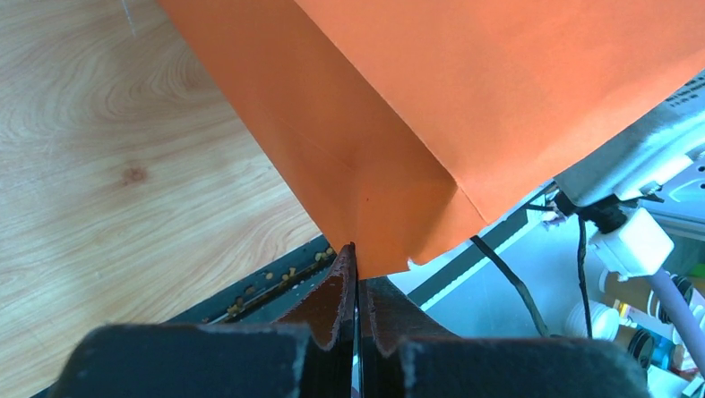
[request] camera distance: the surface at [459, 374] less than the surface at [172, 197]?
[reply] yes
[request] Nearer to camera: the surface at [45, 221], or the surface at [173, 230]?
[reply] the surface at [45, 221]
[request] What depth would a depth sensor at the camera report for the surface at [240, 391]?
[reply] about 30 mm
